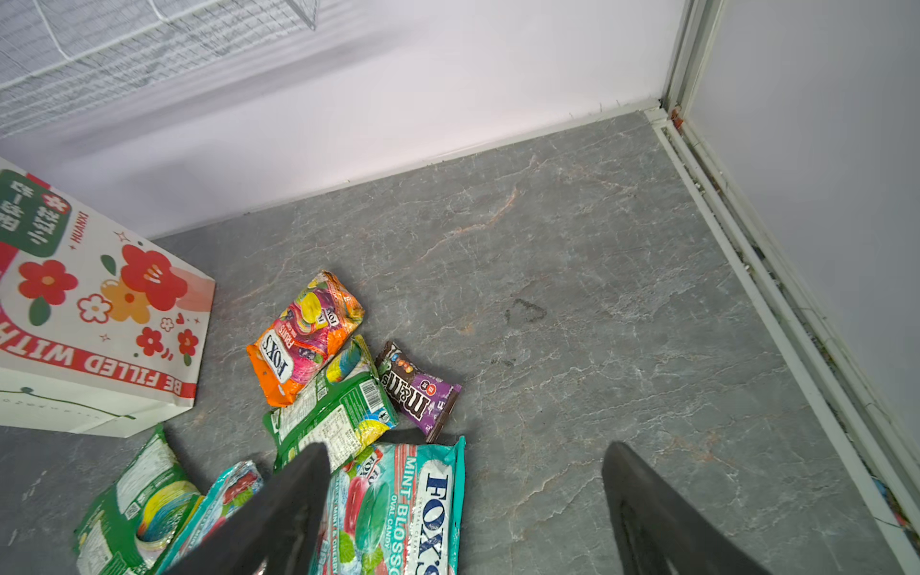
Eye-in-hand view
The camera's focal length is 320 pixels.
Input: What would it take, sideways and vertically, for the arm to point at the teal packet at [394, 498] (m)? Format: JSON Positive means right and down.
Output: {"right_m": -0.062, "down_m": 0.215}
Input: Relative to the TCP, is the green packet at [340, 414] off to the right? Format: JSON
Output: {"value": false}
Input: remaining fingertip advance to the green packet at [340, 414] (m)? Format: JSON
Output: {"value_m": 0.183}
